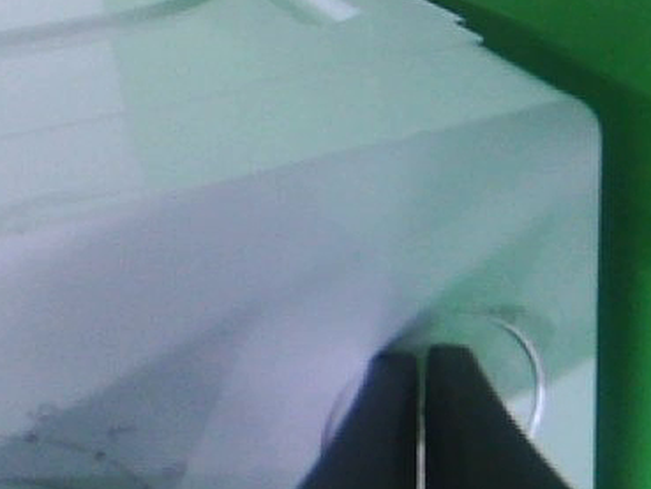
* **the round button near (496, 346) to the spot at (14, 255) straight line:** 6.2 cm
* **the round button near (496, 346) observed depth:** 12.1 cm
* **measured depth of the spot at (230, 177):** 10.2 cm
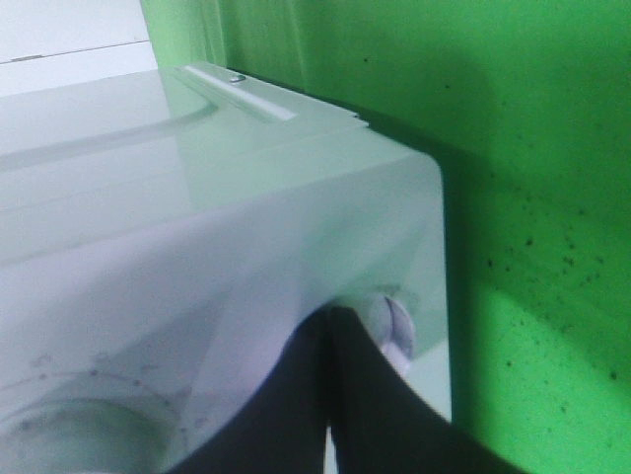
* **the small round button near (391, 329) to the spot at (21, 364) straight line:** 7.4 cm
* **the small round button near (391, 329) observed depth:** 11.5 cm
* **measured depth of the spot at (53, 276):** 8.4 cm
